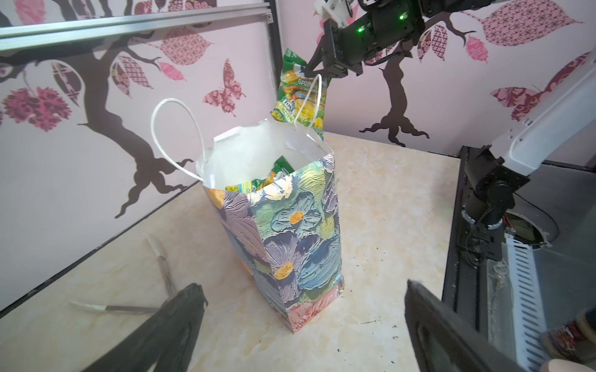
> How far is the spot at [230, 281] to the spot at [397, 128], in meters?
0.719 meters
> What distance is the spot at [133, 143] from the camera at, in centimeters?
57.2 centimeters
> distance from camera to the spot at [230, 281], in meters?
0.419 meters
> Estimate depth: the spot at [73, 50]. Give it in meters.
0.443 meters
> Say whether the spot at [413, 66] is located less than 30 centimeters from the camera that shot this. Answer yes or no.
No
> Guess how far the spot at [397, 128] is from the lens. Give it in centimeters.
78.0 centimeters
